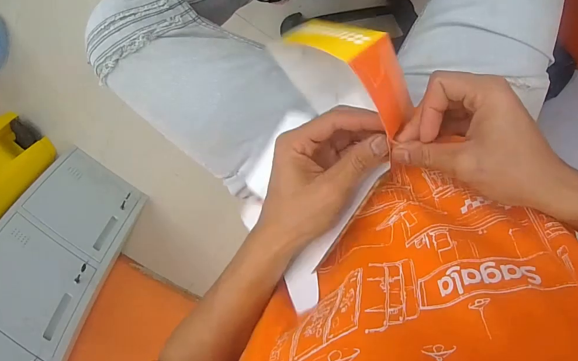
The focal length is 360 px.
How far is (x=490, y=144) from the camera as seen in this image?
0.20 meters

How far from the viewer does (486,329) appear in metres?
0.17

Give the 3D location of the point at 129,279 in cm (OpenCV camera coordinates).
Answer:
(-76.8, 47.2, 154.3)

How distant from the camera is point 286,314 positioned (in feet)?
0.98

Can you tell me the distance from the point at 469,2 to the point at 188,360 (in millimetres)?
503

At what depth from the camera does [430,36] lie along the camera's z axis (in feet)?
1.30

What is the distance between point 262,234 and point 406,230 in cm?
11.7

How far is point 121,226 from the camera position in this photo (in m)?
1.15

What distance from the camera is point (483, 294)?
0.19 meters

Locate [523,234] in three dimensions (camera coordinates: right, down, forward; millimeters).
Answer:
(173, 43, 224)

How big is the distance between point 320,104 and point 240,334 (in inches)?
9.42

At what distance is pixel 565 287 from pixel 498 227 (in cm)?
7.5

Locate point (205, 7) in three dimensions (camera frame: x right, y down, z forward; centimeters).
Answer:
(-12.7, -24.8, 46.8)

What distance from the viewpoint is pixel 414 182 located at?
0.32m

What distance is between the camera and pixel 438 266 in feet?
0.75

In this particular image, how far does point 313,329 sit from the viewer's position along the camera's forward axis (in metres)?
0.23
